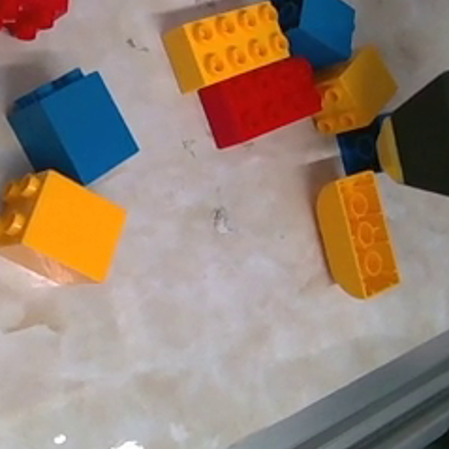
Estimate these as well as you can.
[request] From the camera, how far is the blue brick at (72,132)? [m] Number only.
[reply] 0.293
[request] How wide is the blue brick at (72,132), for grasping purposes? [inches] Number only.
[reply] 1.7
